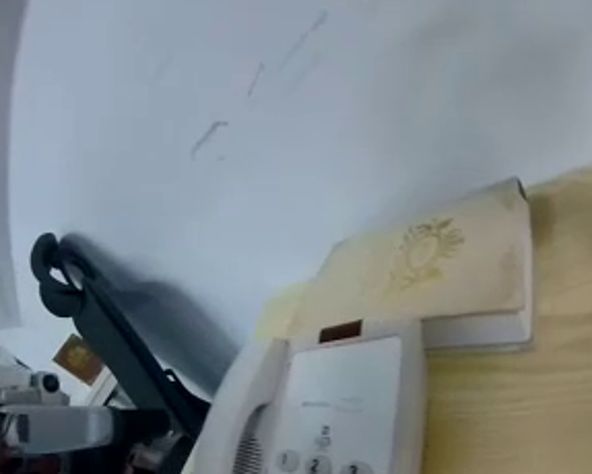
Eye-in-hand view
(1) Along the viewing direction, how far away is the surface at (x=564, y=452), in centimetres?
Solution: 11.6 cm
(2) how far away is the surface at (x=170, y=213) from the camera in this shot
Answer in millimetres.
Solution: 525 mm
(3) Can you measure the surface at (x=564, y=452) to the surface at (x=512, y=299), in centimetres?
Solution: 9.6 cm
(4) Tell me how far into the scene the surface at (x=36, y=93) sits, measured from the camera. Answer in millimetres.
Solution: 449 mm
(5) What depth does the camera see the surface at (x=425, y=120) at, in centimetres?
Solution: 31.2 cm
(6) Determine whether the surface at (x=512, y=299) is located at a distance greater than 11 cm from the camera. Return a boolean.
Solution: true
